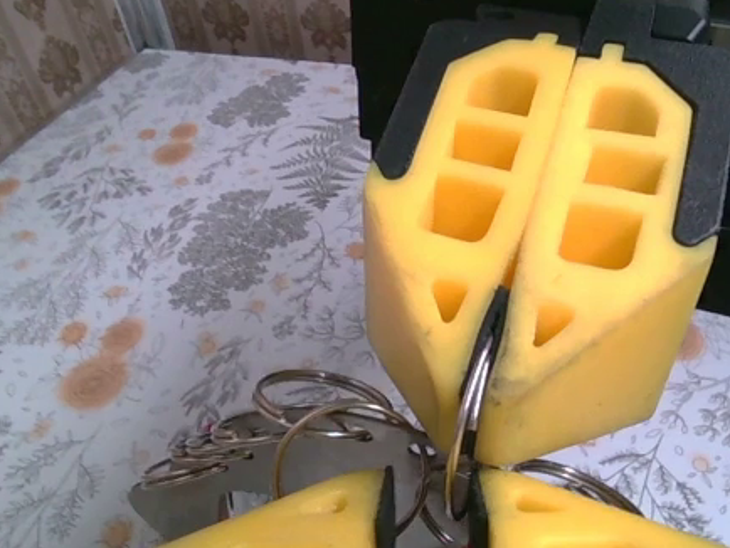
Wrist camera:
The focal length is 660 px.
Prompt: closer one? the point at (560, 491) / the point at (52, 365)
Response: the point at (560, 491)

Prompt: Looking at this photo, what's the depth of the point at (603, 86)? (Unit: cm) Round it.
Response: approx. 10 cm

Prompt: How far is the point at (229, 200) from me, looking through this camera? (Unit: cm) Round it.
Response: approx. 60 cm

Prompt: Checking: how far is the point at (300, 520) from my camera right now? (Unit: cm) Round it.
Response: approx. 8 cm

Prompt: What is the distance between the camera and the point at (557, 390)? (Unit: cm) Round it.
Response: approx. 8 cm

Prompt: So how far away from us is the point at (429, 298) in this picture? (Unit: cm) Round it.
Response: approx. 9 cm

